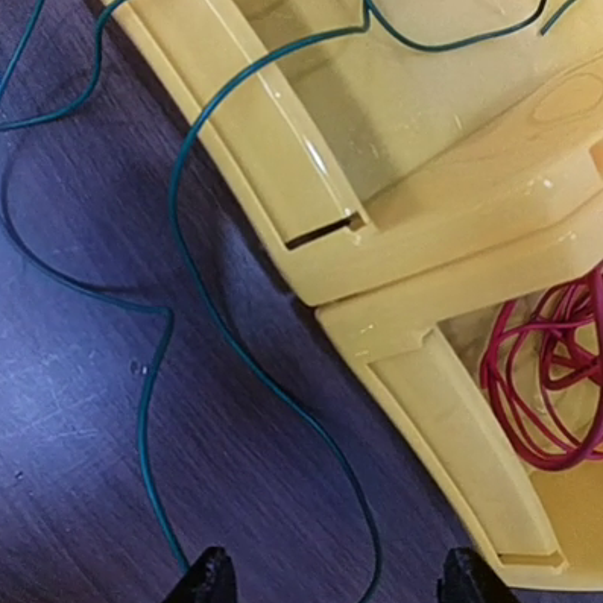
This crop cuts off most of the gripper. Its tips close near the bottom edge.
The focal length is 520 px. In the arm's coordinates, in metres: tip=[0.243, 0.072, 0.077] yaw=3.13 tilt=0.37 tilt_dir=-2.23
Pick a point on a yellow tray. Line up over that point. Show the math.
Yellow tray: pixel (378, 163)
Going straight down, the gripper lands at: (289, 448)
Offset right in the picture ~ 0.028 m
Offset up in the picture ~ 0.087 m
Picture right, in the arm's axes = (cos(yaw), sin(yaw)) = (cos(3.13), sin(3.13)) = (-1.000, 0.012)
Picture up, in the arm's axes = (-sin(yaw), cos(yaw)) = (-0.012, -1.000)
Move = offset right * picture right + offset up * picture up = 0.028 * (-1.000, 0.012) + 0.087 * (-0.012, -1.000) = (-0.029, -0.087) m
New position = tip + move = (0.243, 0.072) + (-0.029, -0.087) = (0.214, -0.015) m
Distance to move = sqrt((-0.029)**2 + (-0.087)**2) = 0.092 m
Already lined up (within 0.02 m)? 0.092 >= 0.02, so no
